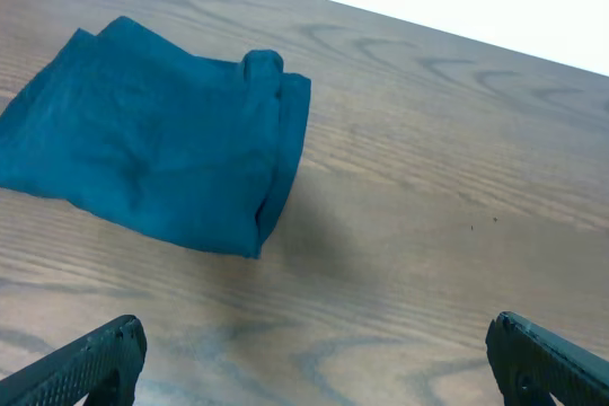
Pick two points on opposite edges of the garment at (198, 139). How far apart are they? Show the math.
True size ≈ 31.8 cm
Opposite edges: (24, 89), (296, 168)
Apparent size = √((296 - 24)² + (168 - 89)²) = 283 px
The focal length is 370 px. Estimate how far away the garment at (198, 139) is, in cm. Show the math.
Depth = focal length · true size / apparent size = 370 · 31.8 / 283 = 41.6 cm
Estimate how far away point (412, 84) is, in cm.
55.3
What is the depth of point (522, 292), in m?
0.414
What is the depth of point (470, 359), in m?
0.365
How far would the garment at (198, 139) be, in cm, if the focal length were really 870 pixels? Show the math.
Depth = focal length · true size / apparent size = 870 · 31.8 / 283 = 97.8 cm
